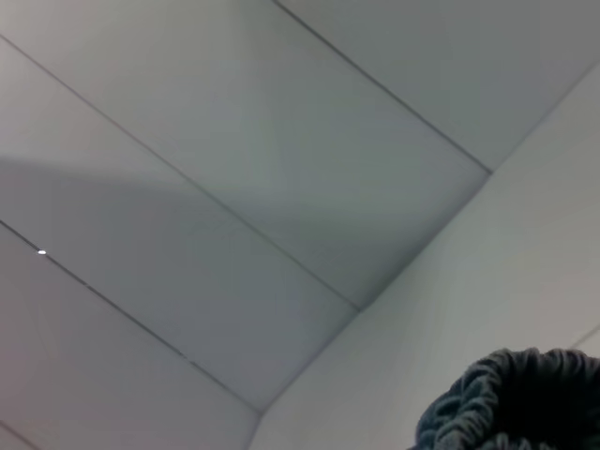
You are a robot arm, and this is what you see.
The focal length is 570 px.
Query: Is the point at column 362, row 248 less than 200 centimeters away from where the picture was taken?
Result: Yes.
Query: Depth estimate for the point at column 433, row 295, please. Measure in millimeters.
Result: 840 millimeters, roughly.
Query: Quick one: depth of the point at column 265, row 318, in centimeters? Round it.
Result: Depth: 123 centimeters.
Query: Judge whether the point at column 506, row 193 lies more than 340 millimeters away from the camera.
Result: Yes.
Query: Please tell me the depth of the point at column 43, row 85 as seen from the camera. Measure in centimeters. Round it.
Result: The camera is 109 centimeters from the point at column 43, row 85.
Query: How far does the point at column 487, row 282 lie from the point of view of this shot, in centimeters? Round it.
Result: Roughly 70 centimeters.
